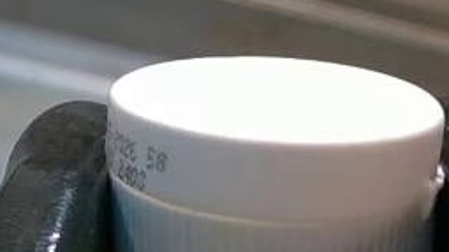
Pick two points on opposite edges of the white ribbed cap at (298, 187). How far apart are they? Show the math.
Actual size ~ 3.2 cm
Endpoints: (113, 187), (435, 187)
Apparent size = 435 - 113 = 322 px
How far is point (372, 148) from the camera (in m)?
0.064
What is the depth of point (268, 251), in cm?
6.5
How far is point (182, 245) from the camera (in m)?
0.067
